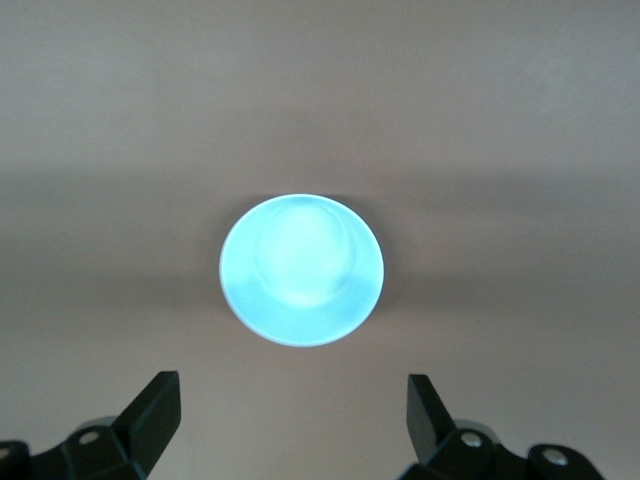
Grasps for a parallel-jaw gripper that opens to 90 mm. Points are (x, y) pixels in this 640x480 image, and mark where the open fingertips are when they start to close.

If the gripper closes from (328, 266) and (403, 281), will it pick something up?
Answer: Yes

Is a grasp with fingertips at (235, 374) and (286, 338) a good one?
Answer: No

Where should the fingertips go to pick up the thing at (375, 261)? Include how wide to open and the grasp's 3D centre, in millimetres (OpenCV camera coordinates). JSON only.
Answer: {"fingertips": [[346, 271], [388, 280]], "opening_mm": 36, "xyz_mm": [37, 28, 316]}

